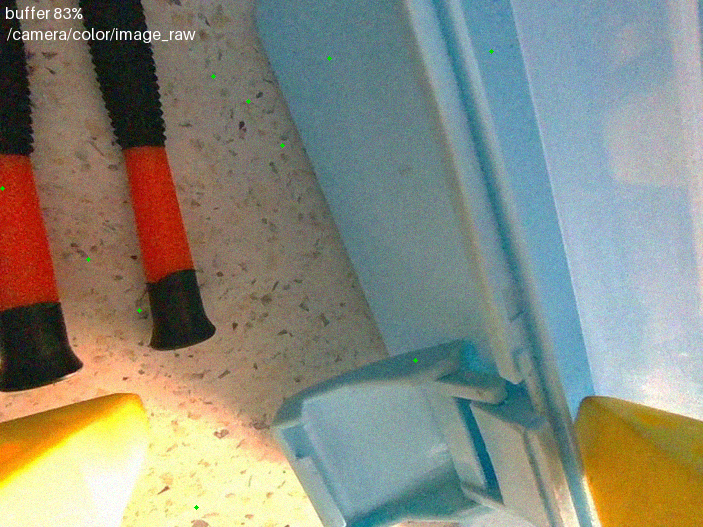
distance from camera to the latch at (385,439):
0.114 meters
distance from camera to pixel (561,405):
0.084 meters
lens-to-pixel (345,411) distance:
0.109 meters
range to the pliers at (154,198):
0.101 meters
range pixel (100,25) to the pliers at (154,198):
0.039 meters
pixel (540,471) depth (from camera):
0.084 meters
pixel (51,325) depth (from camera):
0.091 meters
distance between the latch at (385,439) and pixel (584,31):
0.198 meters
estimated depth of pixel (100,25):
0.094 meters
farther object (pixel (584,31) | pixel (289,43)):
pixel (584,31)
